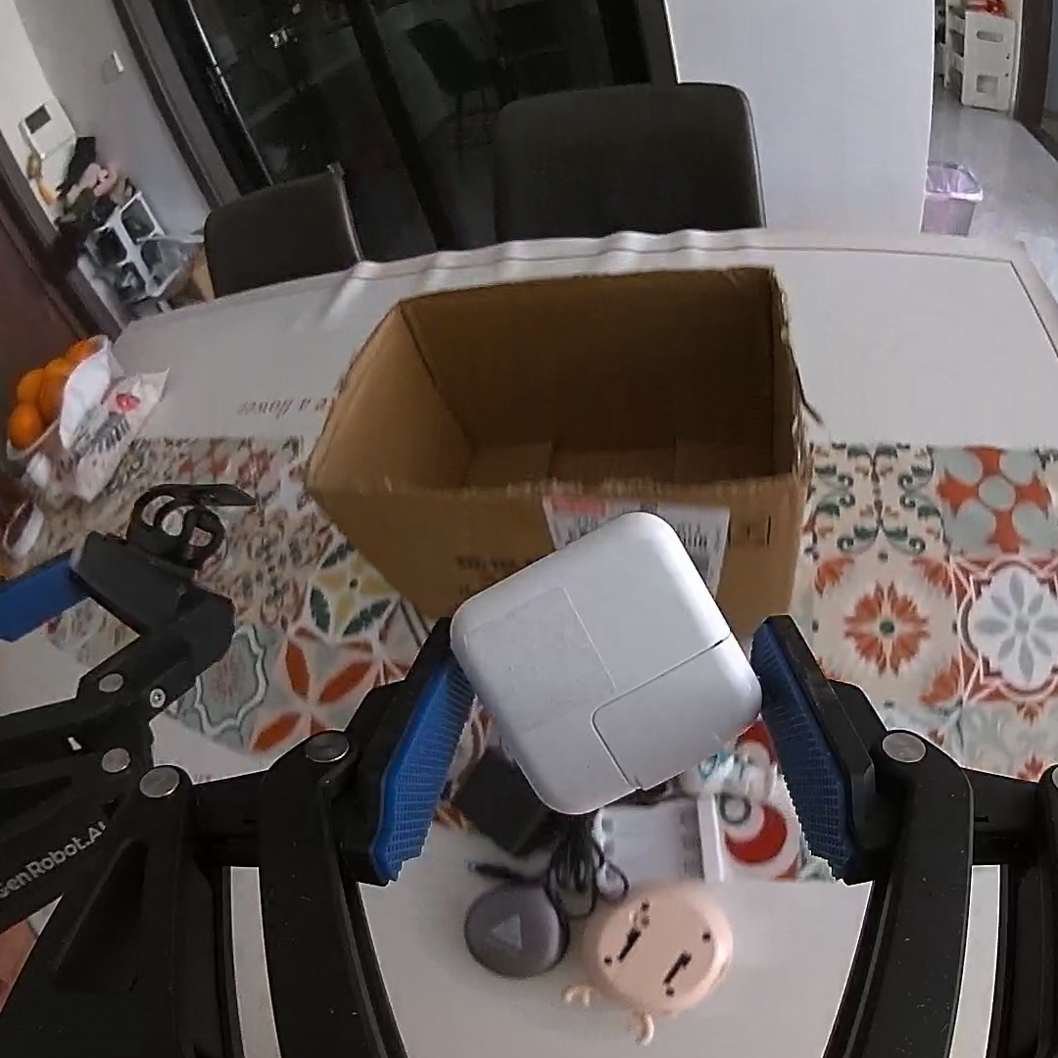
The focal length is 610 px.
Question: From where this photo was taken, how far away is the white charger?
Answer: about 3.6 in

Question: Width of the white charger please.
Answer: about 1.6 in

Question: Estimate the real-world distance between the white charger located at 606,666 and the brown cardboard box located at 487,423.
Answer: about 13.5 in

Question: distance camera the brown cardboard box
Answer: about 16.4 in

